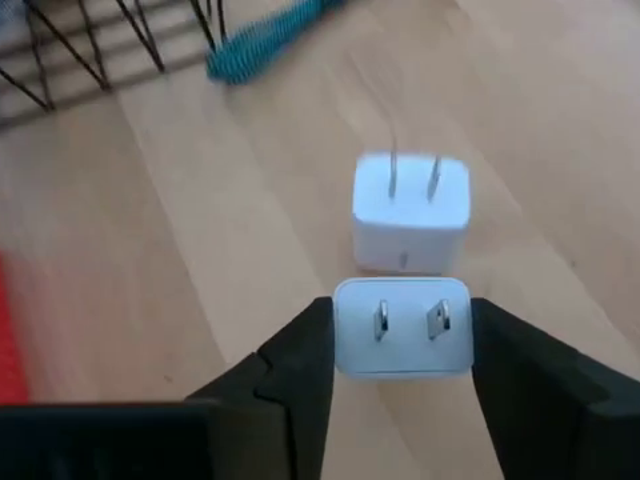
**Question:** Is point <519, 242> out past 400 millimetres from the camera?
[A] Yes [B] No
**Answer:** B

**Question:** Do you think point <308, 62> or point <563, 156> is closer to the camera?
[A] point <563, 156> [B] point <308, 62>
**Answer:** A

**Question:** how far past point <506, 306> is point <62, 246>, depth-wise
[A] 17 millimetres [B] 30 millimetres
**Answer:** B

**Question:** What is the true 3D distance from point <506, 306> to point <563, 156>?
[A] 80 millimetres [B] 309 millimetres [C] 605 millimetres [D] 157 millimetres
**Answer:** A

